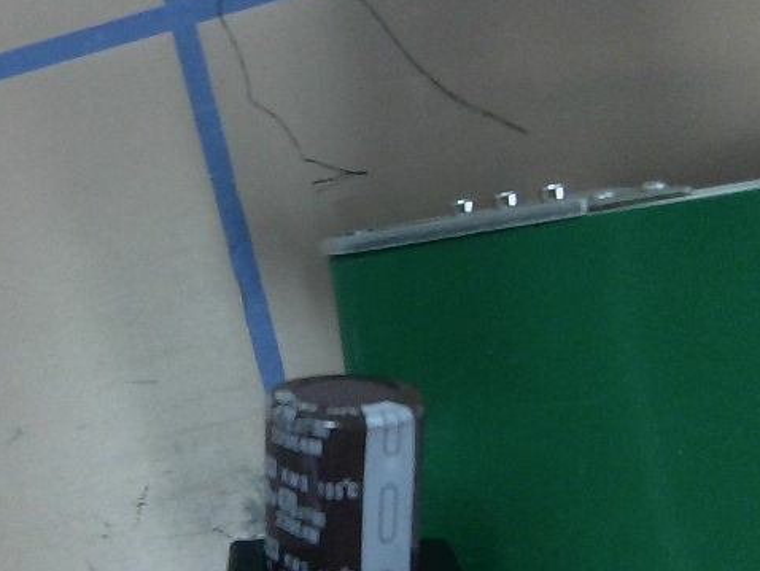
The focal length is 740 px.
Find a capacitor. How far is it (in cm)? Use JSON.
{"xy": [342, 433], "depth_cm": 13.0}
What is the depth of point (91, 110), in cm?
29.7
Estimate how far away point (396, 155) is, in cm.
29.5
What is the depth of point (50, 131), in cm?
29.9
